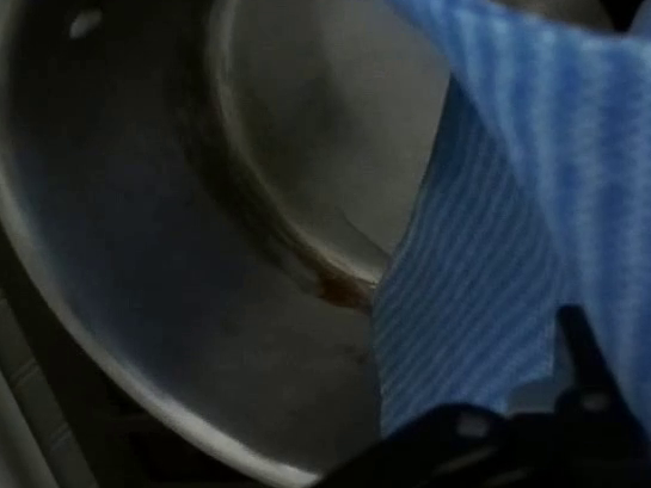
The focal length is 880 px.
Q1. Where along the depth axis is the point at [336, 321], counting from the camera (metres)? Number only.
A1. 0.28

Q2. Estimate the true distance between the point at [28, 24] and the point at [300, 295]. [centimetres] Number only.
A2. 12

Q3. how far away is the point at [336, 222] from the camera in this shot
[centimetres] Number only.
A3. 28

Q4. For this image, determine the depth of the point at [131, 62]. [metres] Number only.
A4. 0.24

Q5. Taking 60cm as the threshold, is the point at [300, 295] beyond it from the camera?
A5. No

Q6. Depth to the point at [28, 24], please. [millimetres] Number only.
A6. 203

